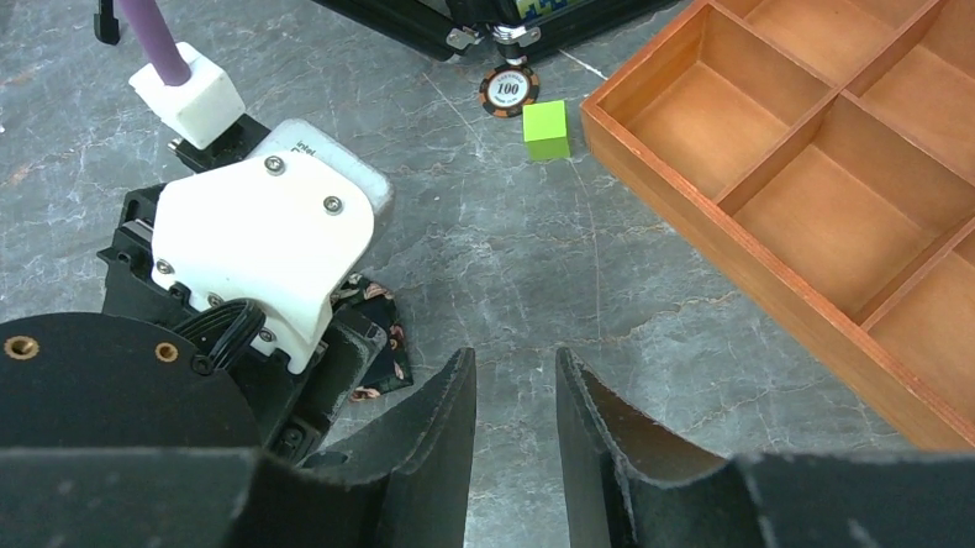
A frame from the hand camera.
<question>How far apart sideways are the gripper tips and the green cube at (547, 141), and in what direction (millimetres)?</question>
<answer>17 right</answer>
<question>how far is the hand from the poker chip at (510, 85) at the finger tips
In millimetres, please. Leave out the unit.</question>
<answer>251</answer>
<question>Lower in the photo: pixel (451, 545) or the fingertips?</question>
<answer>pixel (451, 545)</answer>
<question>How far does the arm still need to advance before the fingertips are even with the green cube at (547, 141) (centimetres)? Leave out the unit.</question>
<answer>18.6</answer>
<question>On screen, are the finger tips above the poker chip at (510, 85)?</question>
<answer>no</answer>
